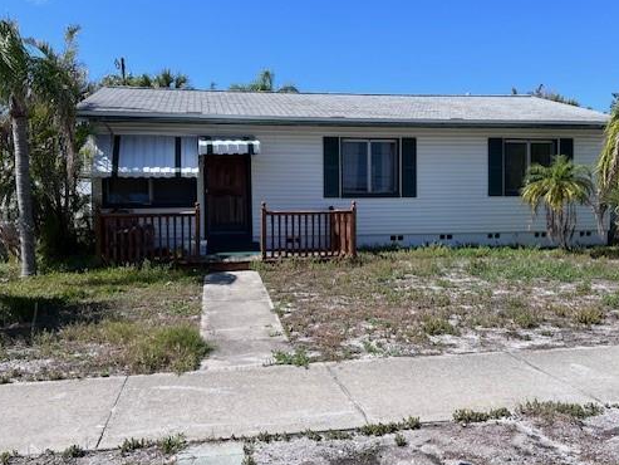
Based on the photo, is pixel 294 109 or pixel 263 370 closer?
pixel 263 370

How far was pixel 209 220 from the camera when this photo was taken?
504 inches

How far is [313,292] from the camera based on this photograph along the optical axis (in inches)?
344

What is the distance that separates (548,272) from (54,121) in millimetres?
9042

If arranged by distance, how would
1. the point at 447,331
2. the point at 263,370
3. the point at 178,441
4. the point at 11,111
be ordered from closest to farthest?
the point at 178,441 → the point at 263,370 → the point at 447,331 → the point at 11,111

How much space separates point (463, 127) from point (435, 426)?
10068 millimetres

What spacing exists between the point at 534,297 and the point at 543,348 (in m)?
2.51

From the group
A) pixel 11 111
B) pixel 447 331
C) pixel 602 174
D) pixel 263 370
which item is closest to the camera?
pixel 263 370

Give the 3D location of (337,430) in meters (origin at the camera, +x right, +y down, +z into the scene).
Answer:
(0.18, 1.30, 3.94)

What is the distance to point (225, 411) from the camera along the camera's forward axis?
169 inches

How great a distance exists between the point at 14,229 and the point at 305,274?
15.2 feet

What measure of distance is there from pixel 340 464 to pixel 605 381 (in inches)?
101

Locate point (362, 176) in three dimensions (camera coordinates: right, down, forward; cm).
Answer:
(118, -125, 1323)

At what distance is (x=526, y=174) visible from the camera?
43.6 ft

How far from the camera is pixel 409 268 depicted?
10.5 meters

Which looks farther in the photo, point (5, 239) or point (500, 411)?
point (5, 239)

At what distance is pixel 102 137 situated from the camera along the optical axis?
468 inches

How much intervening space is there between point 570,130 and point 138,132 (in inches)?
379

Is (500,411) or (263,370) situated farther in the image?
(263,370)

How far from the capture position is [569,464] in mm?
3454

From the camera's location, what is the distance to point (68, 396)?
4.64 m

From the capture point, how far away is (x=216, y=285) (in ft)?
30.9

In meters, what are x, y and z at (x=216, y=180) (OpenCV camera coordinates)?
(-2.00, -1.13, 12.90)
